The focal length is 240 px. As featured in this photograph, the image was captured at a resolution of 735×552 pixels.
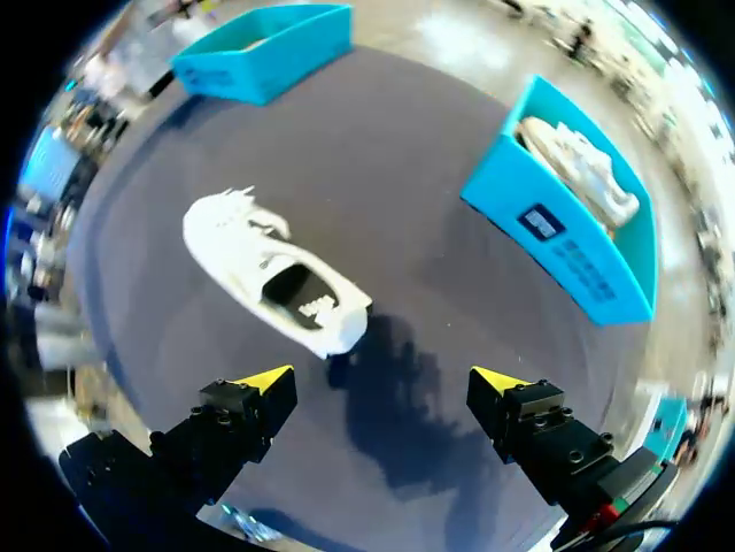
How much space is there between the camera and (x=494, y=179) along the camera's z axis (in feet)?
0.85

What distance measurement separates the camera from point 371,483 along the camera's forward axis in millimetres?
254

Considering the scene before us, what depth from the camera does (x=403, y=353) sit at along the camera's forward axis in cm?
29.0

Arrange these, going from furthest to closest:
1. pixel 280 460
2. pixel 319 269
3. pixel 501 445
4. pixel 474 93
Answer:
pixel 474 93 > pixel 280 460 > pixel 319 269 > pixel 501 445

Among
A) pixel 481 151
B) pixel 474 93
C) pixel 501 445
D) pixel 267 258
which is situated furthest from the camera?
pixel 474 93

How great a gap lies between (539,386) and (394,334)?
228mm

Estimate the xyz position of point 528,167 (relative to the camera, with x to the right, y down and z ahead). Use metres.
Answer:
(0.159, -0.125, 0.207)

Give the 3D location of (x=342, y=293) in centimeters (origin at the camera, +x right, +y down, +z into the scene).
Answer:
(-3.6, 1.0, 21.0)

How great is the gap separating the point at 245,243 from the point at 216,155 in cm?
27.0

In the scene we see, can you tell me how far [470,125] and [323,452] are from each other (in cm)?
58.5

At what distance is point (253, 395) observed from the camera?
73 mm

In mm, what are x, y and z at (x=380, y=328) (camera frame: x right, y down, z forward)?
(-3, 56, 292)

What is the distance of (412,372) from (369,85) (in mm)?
512

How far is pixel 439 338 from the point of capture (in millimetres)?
297

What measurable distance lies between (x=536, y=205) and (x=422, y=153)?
0.636ft

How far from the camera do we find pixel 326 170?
320 millimetres

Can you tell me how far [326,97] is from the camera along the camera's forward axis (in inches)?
13.69

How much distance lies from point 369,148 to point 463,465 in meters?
0.50

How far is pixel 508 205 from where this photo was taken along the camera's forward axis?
279 millimetres

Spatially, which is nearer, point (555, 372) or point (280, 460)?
point (280, 460)

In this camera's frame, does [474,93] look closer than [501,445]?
No

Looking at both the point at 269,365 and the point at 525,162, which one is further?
the point at 269,365

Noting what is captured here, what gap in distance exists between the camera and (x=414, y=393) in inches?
11.13
